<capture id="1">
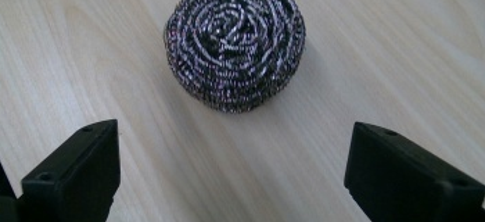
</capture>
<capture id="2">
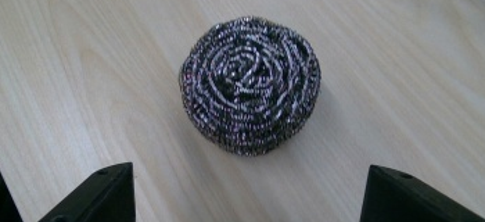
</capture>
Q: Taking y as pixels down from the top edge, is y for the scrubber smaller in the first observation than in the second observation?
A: yes
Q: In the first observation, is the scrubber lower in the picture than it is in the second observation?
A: no
